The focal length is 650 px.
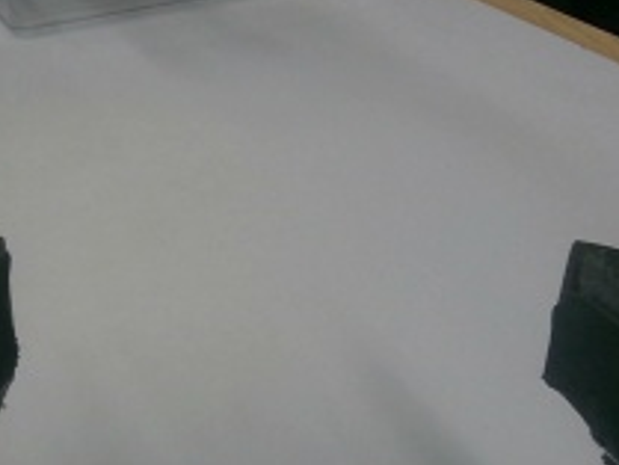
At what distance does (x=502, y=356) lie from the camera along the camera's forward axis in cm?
22.1

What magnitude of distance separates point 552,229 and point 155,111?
183 millimetres

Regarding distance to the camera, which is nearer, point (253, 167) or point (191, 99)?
point (253, 167)

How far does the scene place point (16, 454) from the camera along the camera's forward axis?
0.536 ft

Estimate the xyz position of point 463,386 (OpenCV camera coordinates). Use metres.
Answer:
(0.047, 0.048, 0.209)

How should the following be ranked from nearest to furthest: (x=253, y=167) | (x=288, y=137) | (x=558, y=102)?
(x=253, y=167)
(x=288, y=137)
(x=558, y=102)

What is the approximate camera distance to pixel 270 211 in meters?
0.260

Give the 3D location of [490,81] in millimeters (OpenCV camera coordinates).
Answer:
(99, -85, 379)

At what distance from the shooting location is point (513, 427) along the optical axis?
0.200 m

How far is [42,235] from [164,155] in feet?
0.232

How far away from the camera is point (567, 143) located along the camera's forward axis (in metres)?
0.337

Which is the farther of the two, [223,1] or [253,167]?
[223,1]

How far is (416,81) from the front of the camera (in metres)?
0.367

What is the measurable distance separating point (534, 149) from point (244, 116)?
14.0cm

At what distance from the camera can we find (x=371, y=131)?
0.319 meters

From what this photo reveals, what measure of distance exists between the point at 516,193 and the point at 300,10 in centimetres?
20.1

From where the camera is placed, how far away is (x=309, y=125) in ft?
1.033

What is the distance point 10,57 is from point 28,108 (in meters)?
0.053

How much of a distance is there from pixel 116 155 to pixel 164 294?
0.086 meters

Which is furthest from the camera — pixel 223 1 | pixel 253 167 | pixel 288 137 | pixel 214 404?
pixel 223 1

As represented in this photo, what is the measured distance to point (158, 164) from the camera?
0.272 meters

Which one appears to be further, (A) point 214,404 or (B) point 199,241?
(B) point 199,241

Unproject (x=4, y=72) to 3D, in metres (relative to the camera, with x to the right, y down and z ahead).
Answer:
(-0.156, -0.082, 0.311)
